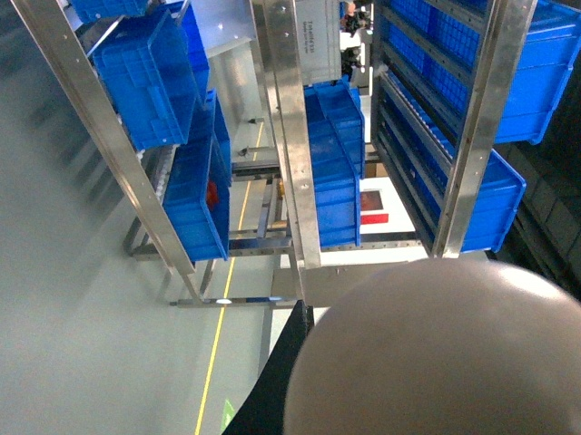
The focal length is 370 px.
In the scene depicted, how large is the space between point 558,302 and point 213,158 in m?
1.779

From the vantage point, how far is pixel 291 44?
2.881 feet

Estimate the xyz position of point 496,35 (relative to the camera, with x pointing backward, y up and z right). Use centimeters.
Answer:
(-84.8, 45.1, 45.3)

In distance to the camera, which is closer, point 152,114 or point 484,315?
point 484,315

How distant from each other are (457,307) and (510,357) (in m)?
0.012

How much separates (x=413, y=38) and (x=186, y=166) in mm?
994

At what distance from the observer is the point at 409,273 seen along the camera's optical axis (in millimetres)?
78

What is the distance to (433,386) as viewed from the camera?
6.1cm

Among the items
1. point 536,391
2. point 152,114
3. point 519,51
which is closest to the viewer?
point 536,391

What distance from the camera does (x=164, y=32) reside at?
1.298 meters

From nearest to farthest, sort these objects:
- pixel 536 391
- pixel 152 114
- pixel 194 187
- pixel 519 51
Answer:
pixel 536 391
pixel 519 51
pixel 152 114
pixel 194 187

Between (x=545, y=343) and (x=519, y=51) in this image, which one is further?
(x=519, y=51)

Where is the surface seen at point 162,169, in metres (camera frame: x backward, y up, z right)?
(-1.443, 0.233, -0.547)

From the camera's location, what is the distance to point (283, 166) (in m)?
1.144

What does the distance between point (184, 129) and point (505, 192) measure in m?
1.116

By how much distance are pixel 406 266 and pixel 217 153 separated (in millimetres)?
1758

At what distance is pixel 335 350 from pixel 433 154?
55.12 inches

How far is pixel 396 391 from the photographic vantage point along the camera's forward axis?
2.43 inches

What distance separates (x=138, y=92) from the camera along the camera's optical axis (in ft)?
3.450

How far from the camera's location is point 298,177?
1.170m

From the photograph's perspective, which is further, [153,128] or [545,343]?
[153,128]

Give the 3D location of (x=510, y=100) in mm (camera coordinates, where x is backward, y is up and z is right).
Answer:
(-1031, 365, 592)

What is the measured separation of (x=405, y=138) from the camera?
5.344 ft
